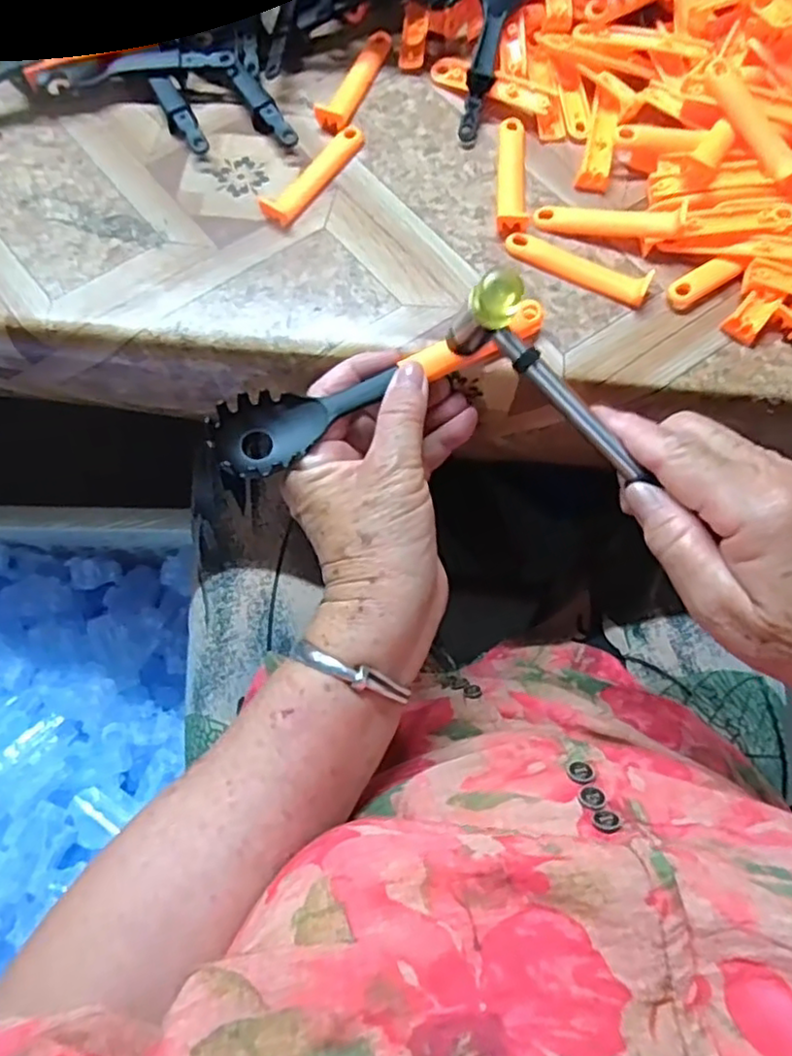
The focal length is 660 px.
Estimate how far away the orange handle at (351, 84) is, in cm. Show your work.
Edges: (391, 38), (320, 128)
True size parallel to the image plane ≈ 6.5 cm
Size in the image = sqrt((391 - 320)^2 + (128 - 38)^2) = 115 px
Depth = focal length * true size / size in the image = 660 * 6.5 / 115 = 37.3 cm
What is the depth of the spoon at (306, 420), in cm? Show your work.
Edges: (214, 445), (540, 330)
True size parallel to the image plane ≈ 16.1 cm
Size in the image = sqrt((540 - 214)^2 + (445 - 330)^2) = 346 px
Depth = focal length * true size / size in the image = 660 * 16.1 / 346 = 30.7 cm
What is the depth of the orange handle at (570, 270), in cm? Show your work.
Edges: (504, 247), (649, 291)
True size parallel to the image plane ≈ 7.7 cm
Size in the image = sqrt((649 - 504)^2 + (291 - 247)^2) = 152 px
Depth = focal length * true size / size in the image = 660 * 7.7 / 152 = 33.4 cm
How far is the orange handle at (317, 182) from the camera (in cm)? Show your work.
Edges: (267, 219), (364, 137)
True size parallel to the image plane ≈ 6.9 cm
Size in the image = sqrt((364 - 267)^2 + (219 - 137)^2) = 127 px
Depth = focal length * true size / size in the image = 660 * 6.9 / 127 = 35.9 cm
